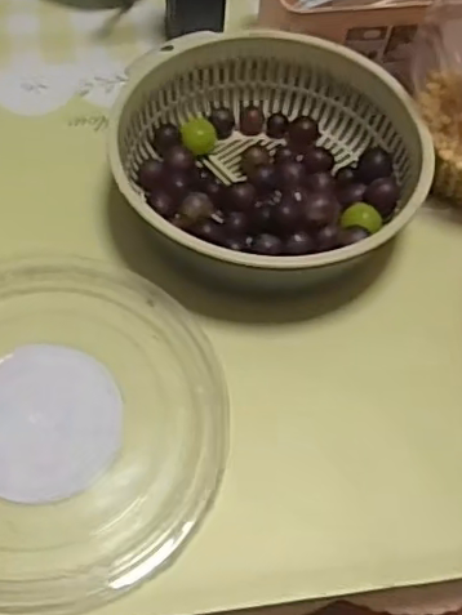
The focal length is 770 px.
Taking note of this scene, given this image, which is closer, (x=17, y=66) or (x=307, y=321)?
(x=307, y=321)

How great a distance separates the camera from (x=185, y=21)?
2.177 feet

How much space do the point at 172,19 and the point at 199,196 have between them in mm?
198

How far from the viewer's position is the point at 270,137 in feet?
2.098

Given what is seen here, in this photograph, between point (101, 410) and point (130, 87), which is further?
point (130, 87)

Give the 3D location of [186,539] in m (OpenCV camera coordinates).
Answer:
(-0.027, 0.138, 0.465)

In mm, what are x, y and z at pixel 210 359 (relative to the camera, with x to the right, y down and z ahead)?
(-14, 34, 519)

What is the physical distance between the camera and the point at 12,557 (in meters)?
0.448

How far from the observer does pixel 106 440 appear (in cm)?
49.1

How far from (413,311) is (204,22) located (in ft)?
1.055

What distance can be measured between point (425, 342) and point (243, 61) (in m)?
0.274

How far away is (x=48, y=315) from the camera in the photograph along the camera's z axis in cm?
53.8

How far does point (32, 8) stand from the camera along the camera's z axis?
73.1 cm

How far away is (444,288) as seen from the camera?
21.49 inches

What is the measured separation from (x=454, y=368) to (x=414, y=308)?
0.158 feet

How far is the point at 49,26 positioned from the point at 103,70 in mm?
86

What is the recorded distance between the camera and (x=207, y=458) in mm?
487

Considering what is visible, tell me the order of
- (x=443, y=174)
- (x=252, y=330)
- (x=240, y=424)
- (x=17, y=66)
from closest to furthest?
(x=240, y=424) < (x=252, y=330) < (x=443, y=174) < (x=17, y=66)

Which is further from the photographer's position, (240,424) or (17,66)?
(17,66)

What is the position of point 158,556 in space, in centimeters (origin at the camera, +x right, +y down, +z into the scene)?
(-4.4, 14.6, 45.8)

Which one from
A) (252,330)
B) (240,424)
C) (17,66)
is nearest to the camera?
(240,424)

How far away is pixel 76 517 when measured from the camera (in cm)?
46.8

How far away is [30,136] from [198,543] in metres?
0.366
